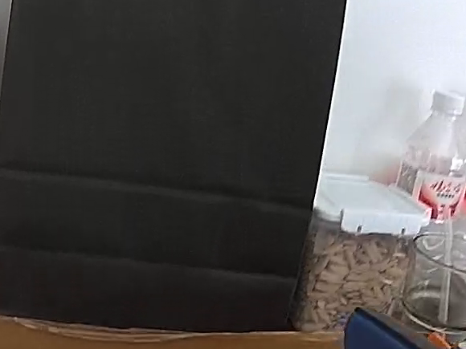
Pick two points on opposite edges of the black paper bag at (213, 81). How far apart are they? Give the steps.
Physical size ≈ 24.8 cm
Endpoints: (6, 55), (330, 96)
Size in pixels = √((330 − 6)² + (96 − 55)²) = 327 px
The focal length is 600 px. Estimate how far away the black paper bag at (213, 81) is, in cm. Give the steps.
Distance = focal length × physical size / size in pixels = 600 × 24.8 / 327 = 45.5 cm
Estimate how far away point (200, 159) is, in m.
0.462
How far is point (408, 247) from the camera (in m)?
0.489
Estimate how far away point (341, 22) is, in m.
0.428
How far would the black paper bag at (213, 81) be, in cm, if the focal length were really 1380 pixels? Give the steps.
Distance = focal length × physical size / size in pixels = 1380 × 24.8 / 327 = 104.7 cm
